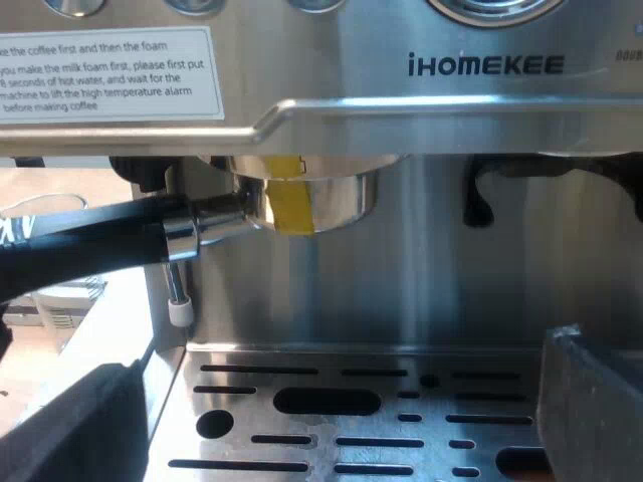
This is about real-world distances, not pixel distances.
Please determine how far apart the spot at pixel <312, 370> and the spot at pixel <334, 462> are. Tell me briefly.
~0.065 metres
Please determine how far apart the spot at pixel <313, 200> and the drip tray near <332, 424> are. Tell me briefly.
~0.136 metres
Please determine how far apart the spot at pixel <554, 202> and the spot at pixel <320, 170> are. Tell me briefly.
~0.154 metres
